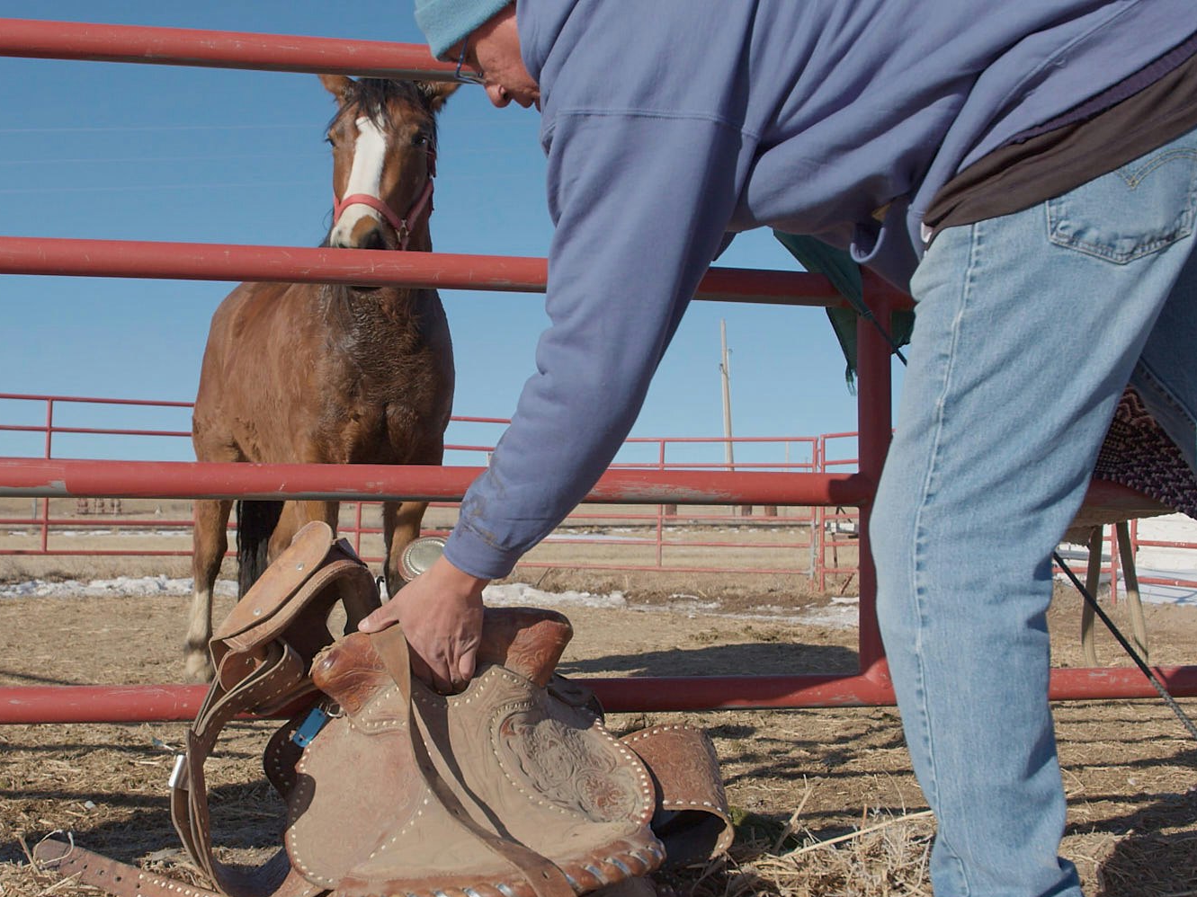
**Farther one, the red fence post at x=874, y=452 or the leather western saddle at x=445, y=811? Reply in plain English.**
I'd go with the red fence post.

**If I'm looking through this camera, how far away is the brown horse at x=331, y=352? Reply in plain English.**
The depth is 3.73m.

